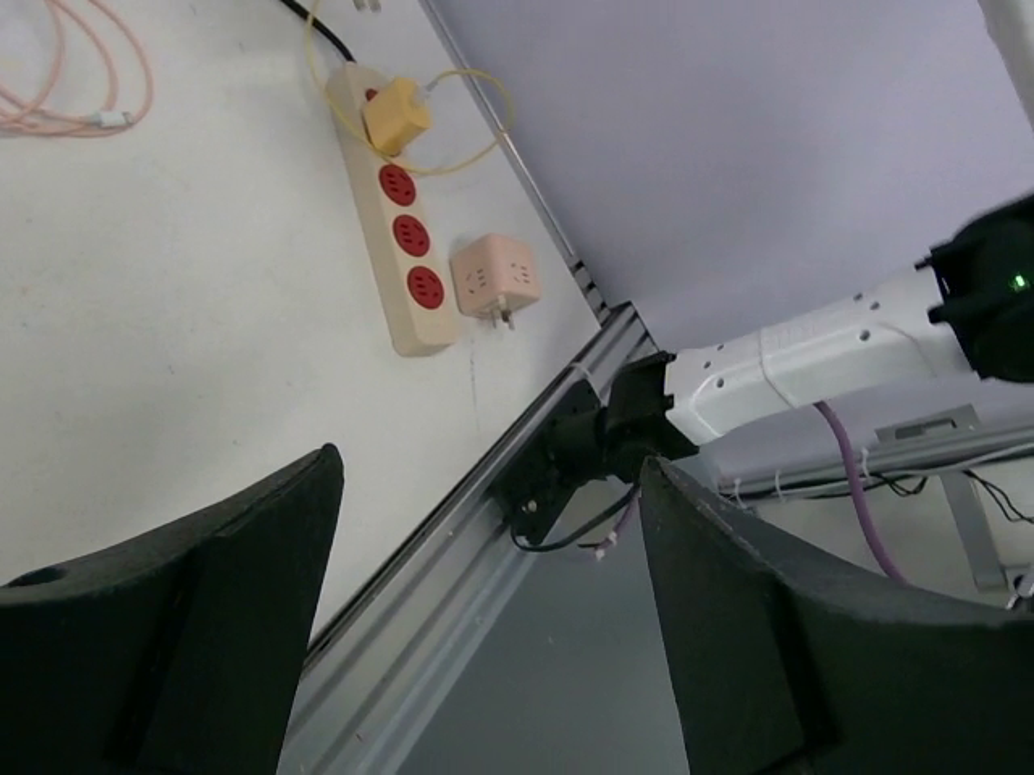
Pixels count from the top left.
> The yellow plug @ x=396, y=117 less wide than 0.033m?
No.
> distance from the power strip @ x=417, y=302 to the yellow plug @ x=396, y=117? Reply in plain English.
They're about 0.145m apart.
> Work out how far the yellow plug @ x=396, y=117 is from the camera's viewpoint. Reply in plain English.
About 0.489m.
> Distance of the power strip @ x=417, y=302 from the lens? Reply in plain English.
Somewhere near 0.496m.
